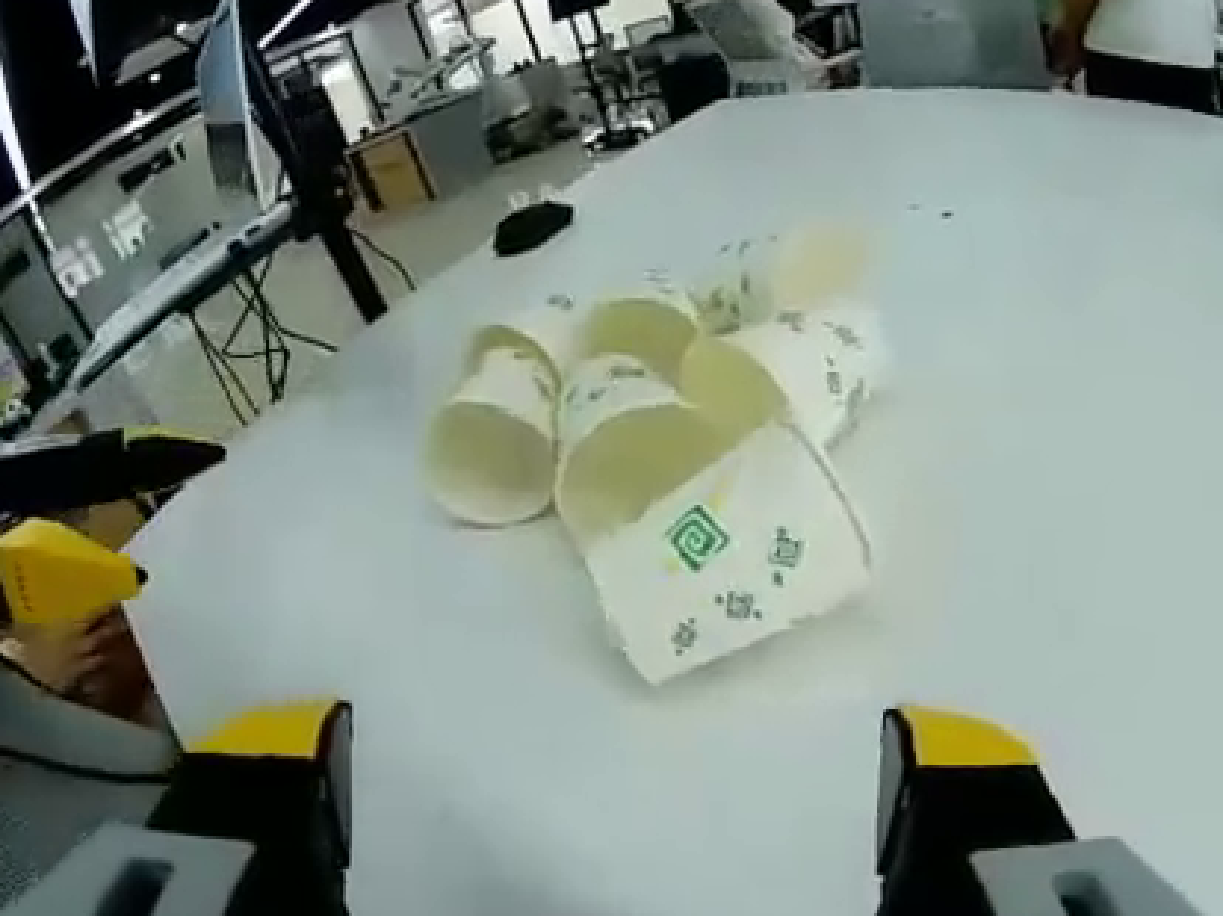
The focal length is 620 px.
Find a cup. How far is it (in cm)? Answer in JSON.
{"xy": [494, 435], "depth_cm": 28.1}
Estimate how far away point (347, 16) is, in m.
4.749
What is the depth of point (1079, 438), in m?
0.229
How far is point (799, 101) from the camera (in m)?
0.896
